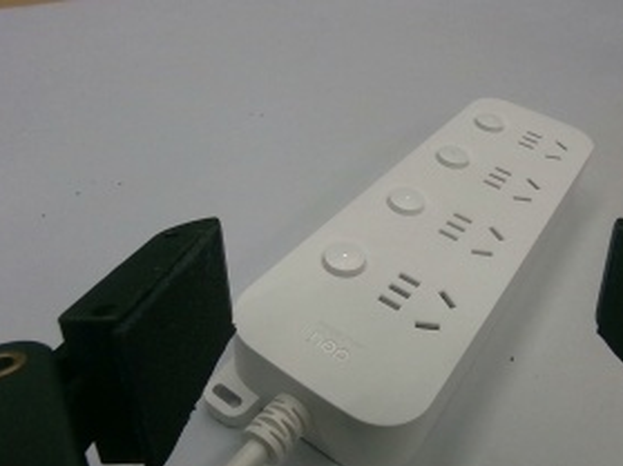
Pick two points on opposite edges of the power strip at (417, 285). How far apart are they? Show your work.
Physical size ≈ 7.0 cm
Endpoints: (319, 228), (487, 326)
Size in the image = √((487 - 319)² + (326 - 228)²) = 194 px
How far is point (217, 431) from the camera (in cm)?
15.5
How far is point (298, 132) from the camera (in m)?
0.282
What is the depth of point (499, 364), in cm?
18.3
